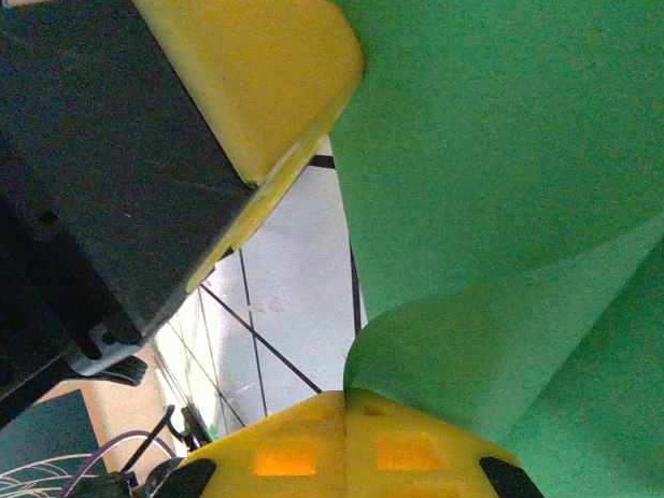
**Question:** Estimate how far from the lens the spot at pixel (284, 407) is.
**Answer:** 9.0 in

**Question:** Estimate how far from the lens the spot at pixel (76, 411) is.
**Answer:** 25.7 in

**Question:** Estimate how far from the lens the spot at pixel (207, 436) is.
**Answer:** 18.0 in

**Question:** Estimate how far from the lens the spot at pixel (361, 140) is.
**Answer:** 4.7 in

